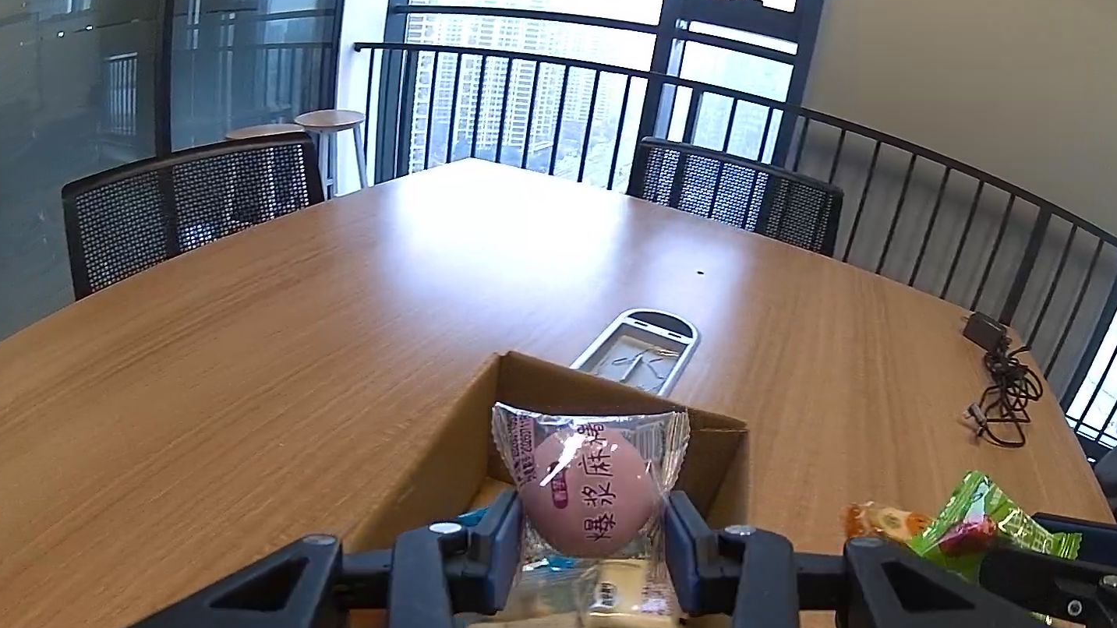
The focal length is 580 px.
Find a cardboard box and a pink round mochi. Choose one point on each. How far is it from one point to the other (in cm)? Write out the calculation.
Cardboard box: pixel (459, 472), depth ≈ 31.2 cm
Pink round mochi: pixel (593, 493), depth ≈ 14.1 cm
Offset across the image ≈ 7.9 cm
Depth offset = 31.2 - 14.1 = 17.1 cm
Total distance = sqrt(offset across the image^2 + depth offset^2) = sqrt(7.9^2 + 17.1^2) = 18.8 cm
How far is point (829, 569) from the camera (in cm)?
9.4
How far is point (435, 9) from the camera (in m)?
2.108
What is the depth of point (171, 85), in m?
1.434
